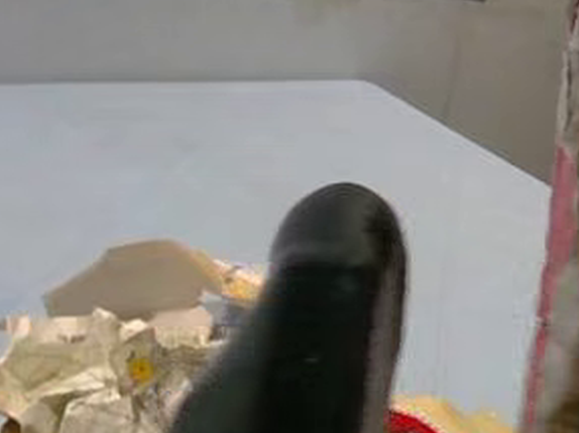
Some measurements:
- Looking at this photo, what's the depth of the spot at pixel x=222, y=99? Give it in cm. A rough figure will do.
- Somewhere near 88 cm.
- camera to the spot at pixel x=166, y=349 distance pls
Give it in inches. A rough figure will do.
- The camera is 13 in from the spot at pixel x=166, y=349.
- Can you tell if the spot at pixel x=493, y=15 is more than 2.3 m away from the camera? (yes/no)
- no
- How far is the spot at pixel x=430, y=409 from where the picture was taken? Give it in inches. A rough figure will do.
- It's roughly 15 in from the lens.
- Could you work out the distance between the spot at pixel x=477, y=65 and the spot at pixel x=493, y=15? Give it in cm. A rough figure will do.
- Estimated: 7 cm.
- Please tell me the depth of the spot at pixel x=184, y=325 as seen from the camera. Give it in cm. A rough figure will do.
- Roughly 40 cm from the viewpoint.
